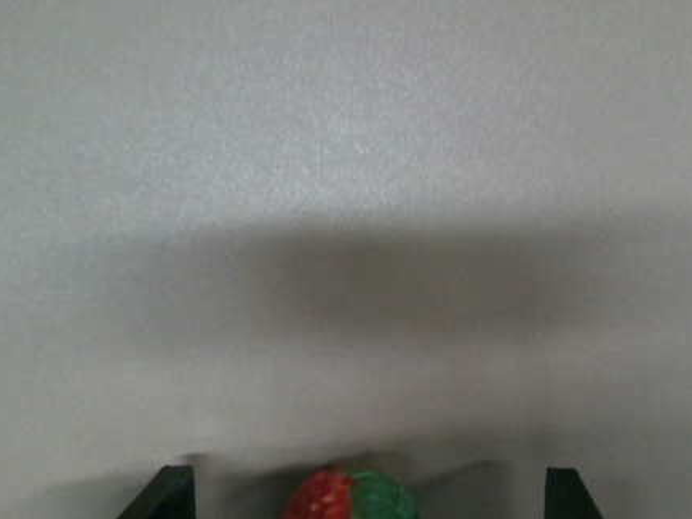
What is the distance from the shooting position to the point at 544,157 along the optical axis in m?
0.143

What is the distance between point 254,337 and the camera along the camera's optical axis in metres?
0.150

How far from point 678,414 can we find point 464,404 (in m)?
0.053

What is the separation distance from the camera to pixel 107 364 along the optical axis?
0.502 feet

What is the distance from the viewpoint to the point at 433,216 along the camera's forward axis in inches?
5.72

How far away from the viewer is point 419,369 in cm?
14.8

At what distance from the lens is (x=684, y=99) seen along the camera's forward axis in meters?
0.139

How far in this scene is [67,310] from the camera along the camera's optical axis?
15.3 cm

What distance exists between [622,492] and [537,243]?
6.6 centimetres

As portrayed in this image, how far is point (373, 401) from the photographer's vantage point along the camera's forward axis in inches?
5.88

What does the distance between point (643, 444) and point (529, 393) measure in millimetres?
31

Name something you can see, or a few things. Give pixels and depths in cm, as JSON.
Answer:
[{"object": "plain tabletop", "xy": [405, 101], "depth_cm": 14.4}]

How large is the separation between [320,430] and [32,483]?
70 mm

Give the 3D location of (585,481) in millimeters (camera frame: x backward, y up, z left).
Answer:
(-147, -55, -59)

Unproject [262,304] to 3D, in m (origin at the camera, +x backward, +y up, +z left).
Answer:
(-0.149, -0.011, 0.019)
